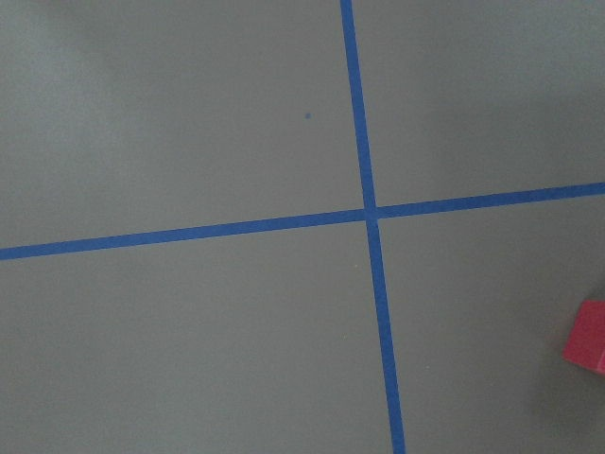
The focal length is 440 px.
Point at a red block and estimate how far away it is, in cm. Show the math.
Pixel: (588, 338)
Edges: (583, 301), (583, 368)
Span in pixels = 368 − 301 = 67 px
True span ≈ 5.5 cm
Depth = focal length × true span / span in pixels = 440 × 5.5 / 67 = 36.1 cm
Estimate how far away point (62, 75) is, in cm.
39.7
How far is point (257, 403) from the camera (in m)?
0.36
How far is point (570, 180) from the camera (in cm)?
36.4
